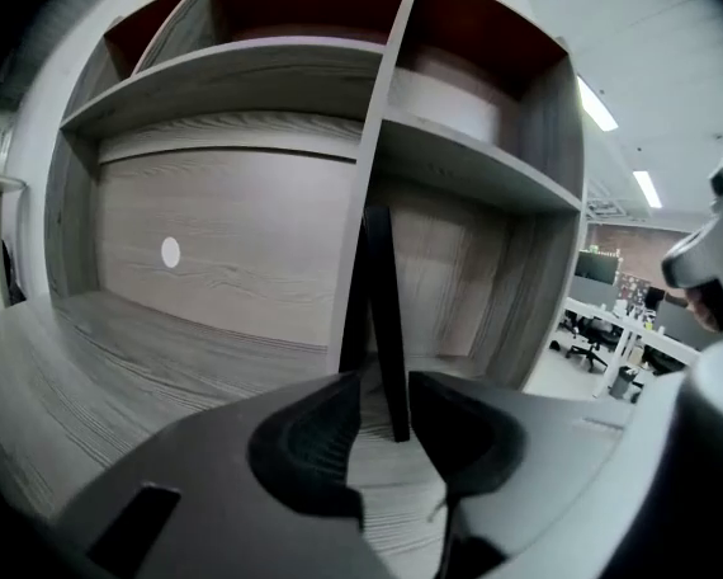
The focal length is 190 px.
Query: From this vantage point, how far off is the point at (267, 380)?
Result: I'd estimate 213 millimetres.
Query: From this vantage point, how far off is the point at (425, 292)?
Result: I'd estimate 288 millimetres.
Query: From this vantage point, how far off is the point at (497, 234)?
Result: I'd estimate 265 millimetres.
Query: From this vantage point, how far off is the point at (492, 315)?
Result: I'd estimate 284 millimetres.
